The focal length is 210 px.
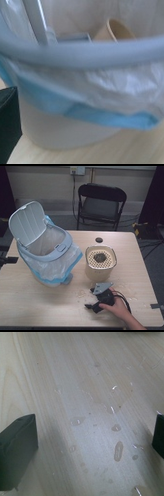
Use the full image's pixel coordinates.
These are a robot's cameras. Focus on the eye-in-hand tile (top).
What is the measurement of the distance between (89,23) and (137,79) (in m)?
0.216

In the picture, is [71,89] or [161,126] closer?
[71,89]

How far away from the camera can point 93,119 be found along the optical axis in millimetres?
187

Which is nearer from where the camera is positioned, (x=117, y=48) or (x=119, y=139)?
(x=117, y=48)

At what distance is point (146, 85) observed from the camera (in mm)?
145

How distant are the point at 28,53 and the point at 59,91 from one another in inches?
1.33

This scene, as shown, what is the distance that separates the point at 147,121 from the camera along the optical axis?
22.5 centimetres

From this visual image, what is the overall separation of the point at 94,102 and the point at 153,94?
4.4 centimetres

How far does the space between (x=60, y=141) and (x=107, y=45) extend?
217mm

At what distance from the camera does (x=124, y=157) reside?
0.342 meters

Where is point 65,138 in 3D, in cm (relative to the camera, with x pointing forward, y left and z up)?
(30.5, 2.5, -8.3)

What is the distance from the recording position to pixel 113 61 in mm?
128

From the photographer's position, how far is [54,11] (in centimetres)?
31.1

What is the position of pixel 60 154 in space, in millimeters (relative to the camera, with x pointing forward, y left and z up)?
(331, 35, -116)

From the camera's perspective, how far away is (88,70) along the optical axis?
4.99 inches

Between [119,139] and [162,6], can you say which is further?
[119,139]

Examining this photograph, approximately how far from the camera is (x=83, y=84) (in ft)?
0.447
